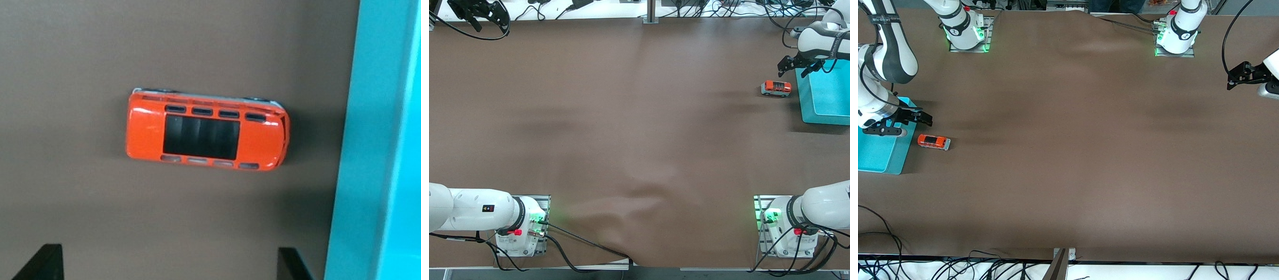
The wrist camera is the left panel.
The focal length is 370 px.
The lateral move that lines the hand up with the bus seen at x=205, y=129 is 1.8cm right.
